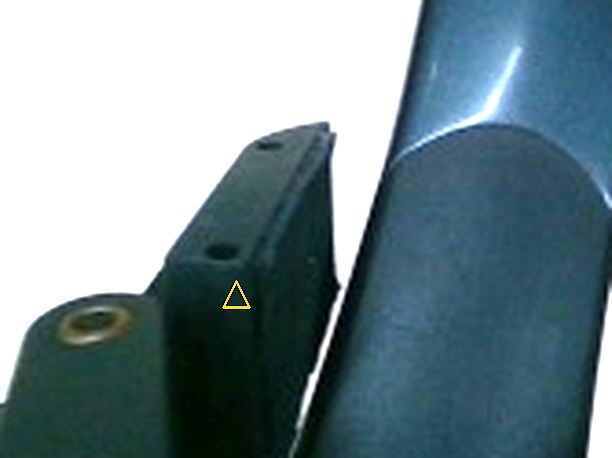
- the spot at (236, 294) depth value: 7.9 cm
